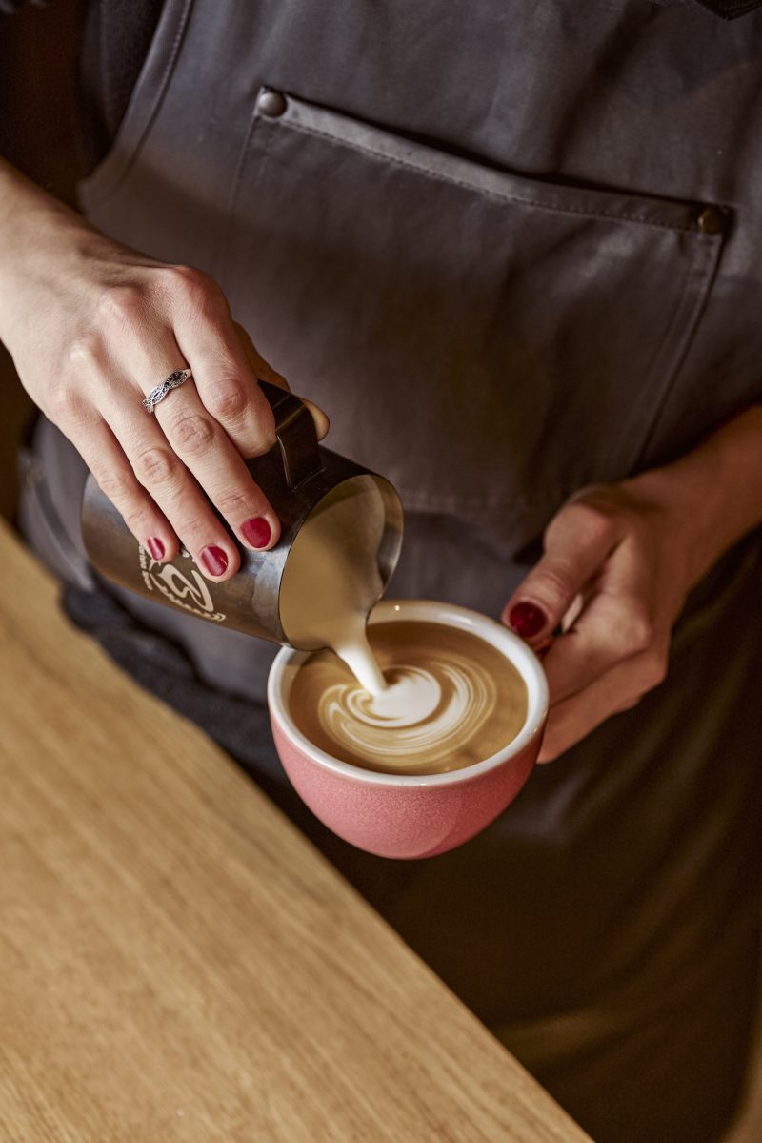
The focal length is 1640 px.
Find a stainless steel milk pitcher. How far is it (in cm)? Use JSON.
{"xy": [268, 570], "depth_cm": 56.6}
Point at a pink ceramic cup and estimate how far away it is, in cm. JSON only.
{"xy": [411, 794], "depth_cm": 58.8}
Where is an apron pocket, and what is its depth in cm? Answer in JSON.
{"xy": [462, 310], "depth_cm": 73.0}
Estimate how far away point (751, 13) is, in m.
0.689
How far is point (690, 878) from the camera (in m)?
0.814
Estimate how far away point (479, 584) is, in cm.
79.4
